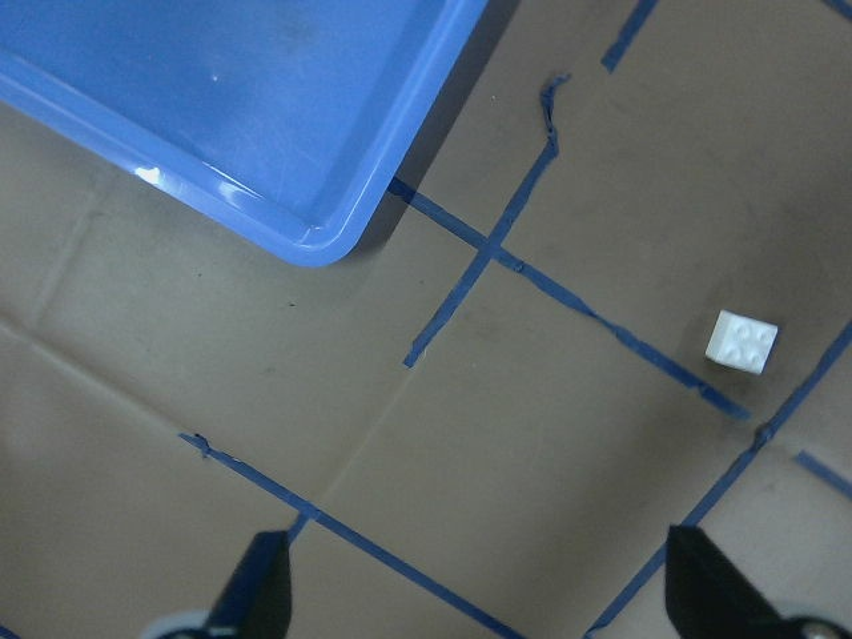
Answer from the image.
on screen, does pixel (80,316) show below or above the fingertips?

above

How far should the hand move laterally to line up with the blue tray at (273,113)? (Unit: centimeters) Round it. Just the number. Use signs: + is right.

-12

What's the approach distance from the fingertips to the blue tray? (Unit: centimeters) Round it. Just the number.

27

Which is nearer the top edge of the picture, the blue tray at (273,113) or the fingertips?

the blue tray at (273,113)

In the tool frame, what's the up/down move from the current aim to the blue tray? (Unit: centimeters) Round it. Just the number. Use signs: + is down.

-17

